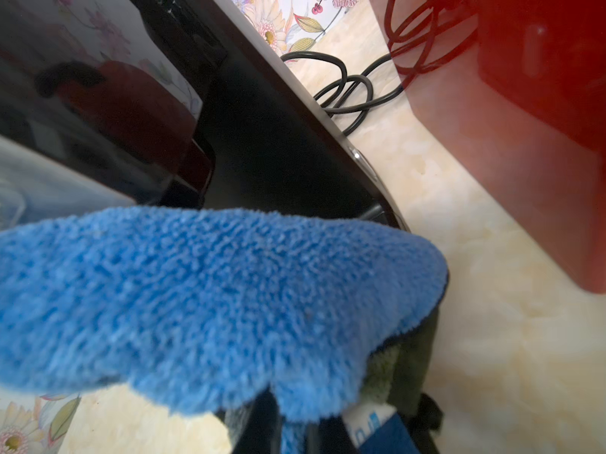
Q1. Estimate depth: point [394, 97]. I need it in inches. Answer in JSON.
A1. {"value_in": 10.1}

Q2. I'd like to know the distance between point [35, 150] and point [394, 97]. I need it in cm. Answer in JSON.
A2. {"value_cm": 27.4}

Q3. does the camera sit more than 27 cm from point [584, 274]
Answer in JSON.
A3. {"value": false}

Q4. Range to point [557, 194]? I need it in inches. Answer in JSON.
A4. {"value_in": 3.9}

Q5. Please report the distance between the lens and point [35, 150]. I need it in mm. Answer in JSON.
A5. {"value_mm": 58}

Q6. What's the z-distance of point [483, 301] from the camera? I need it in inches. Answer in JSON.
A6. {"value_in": 5.6}

